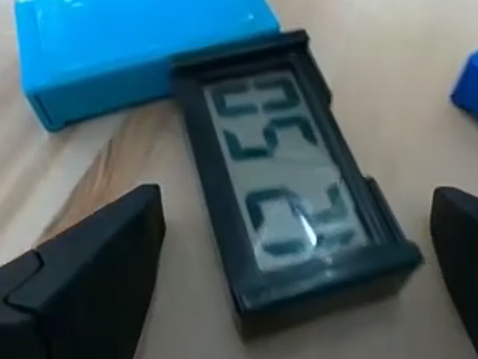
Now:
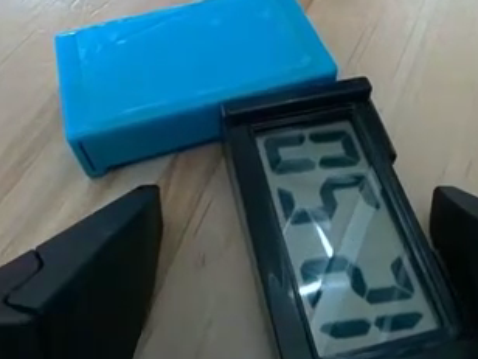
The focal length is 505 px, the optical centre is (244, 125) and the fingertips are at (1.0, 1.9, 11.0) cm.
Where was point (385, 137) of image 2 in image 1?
[322, 81]
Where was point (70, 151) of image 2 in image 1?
[28, 105]
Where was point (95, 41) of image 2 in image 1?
[52, 3]
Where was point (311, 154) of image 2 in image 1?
[254, 99]
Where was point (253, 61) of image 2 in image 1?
[204, 19]
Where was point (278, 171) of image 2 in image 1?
[224, 115]
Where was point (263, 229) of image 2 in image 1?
[210, 168]
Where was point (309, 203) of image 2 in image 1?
[252, 142]
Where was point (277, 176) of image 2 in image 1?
[222, 120]
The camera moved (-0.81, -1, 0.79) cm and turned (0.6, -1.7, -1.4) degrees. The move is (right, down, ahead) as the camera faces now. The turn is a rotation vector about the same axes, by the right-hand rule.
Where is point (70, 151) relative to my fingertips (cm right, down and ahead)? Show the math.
Match in image 1: (28, 105)
Lens distortion: small
Without the rotation = (28, 105) rotated by (-0.6, 1.7, 1.4) degrees = (46, 105)
Shift in y = 105 - 151 = -46 px
Pixels from centre = 105 - 125 = -20 px
Depth = (focal length × move down - pixels from centre × move ahead) / shift = (505 × (-1) - (-20) × 0.79) / (-46) = (-505 - (-15.8)) / (-46) = -489.2 / (-46) = 10.6 cm
Right of the camera = (x - centre x) × depth / focal length = (70 - 244) × 10.6 / 505 = -3.7 cm
Down from the camera = (y - centre y) × depth / focal length = (151 - 125) × 10.6 / 505 = 0.5 cm
Offset = (right, down, depth) - fingertips = (-3.7, 0.5, 10.6) - (1.0, 1.9, 11.0) = (-4.7, -1.4, -0.4) cm
Between the fingers? maybe
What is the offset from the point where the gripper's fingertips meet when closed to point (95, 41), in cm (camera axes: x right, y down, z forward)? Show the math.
Match in image 1: (52, 3)
Lens distortion: small
Without the rotation = (52, 3) rotated by (-0.6, 1.7, 1.4) degrees = (72, 5)
Shift in y = 5 - 41 = -36 px
Pixels from centre = 5 - 125 = -120 px
Depth = (focal length × move down - pixels from centre × move ahead) / shift = (505 × (-1) - (-120) × 0.79) / (-36) = (-505 - (-94.8)) / (-36) = -410.2 / (-36) = 11.4 cm
Right of the camera = (x - centre x) × depth / focal length = (95 - 244) × 11.4 / 505 = -3.4 cm
Down from the camera = (y - centre y) × depth / focal length = (41 - 125) × 11.4 / 505 = -1.9 cm
Offset = (right, down, depth) - fingertips = (-3.4, -1.9, 11.4) - (1.0, 1.9, 11.0) = (-4.4, -3.8, 0.4) cm
Between the fingers? no
